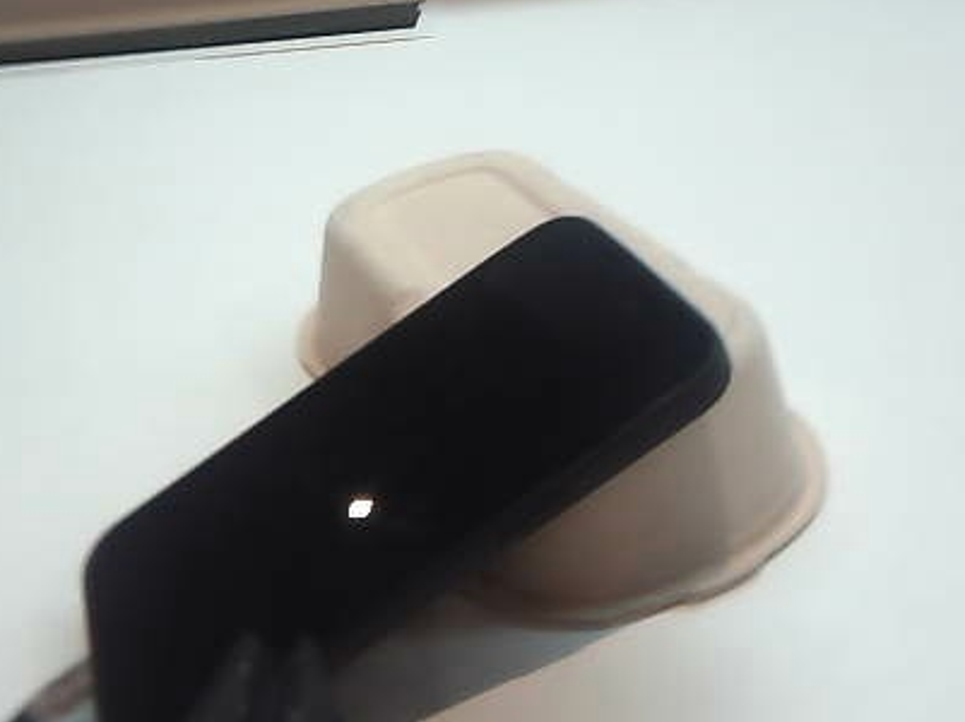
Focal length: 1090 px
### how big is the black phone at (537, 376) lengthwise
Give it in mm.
162 millimetres

